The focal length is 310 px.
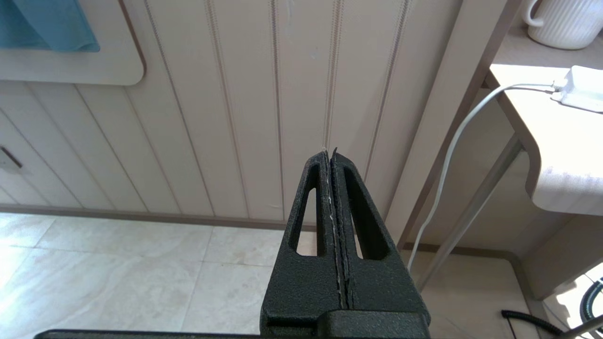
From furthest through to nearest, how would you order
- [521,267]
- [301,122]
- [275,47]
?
[521,267] → [301,122] → [275,47]

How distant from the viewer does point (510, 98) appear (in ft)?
1.244

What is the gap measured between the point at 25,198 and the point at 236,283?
30.60 inches

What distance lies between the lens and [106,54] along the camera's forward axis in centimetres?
61.7

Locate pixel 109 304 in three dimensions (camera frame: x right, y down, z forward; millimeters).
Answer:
(-554, 371, 863)

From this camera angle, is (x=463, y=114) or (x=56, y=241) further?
(x=56, y=241)

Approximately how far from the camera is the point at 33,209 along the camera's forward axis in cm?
105.1

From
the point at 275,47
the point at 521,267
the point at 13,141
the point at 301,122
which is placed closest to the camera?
the point at 275,47

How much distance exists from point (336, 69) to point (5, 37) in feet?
2.078

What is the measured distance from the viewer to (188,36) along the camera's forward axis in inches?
23.59

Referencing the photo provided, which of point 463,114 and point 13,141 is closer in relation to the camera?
point 463,114

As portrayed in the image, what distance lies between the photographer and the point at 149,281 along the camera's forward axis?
90.3 cm

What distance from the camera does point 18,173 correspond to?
3.034 feet

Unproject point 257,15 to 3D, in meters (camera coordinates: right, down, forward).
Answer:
(-0.086, -0.294, 0.566)

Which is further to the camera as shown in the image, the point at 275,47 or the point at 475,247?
the point at 475,247

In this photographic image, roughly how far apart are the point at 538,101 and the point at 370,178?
50.3 cm

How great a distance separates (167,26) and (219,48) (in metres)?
0.102

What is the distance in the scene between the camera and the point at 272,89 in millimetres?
676

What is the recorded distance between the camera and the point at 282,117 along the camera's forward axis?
729mm

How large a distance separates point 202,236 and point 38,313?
0.478 metres

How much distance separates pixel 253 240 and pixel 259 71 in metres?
0.569

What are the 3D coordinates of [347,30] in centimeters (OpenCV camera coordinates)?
(8.1, -27.1, 57.6)

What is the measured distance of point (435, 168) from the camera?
0.570 metres
